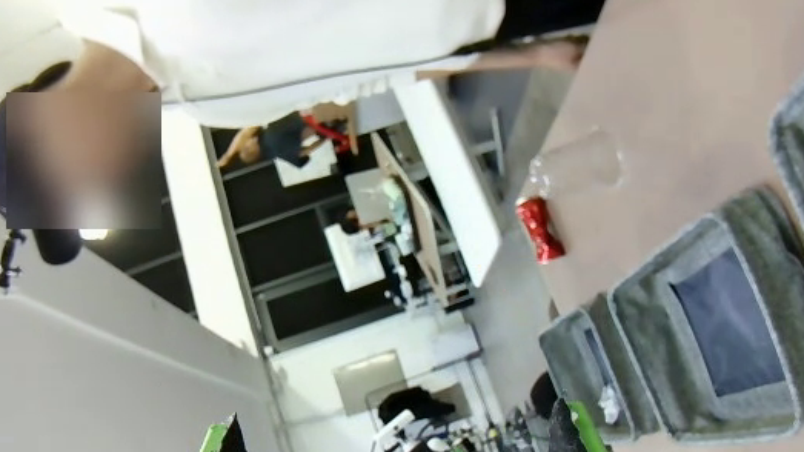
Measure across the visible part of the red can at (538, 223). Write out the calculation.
Real span ≈ 12.3 cm
Endpoints: (526, 197), (554, 258)
Apparent span = sqrt((554 - 526)^2 + (258 - 197)^2) = 67 px
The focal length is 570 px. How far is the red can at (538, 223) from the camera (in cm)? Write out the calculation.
Distance from the camera = focal length * real span / apparent span = 570 * 12.3 / 67 = 104.6 cm
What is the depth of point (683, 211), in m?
0.594
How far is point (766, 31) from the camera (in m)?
0.363
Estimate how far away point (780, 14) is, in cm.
33.9
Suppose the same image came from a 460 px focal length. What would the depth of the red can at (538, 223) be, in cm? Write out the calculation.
Distance from the camera = focal length * real span / apparent span = 460 * 12.3 / 67 = 84.4 cm
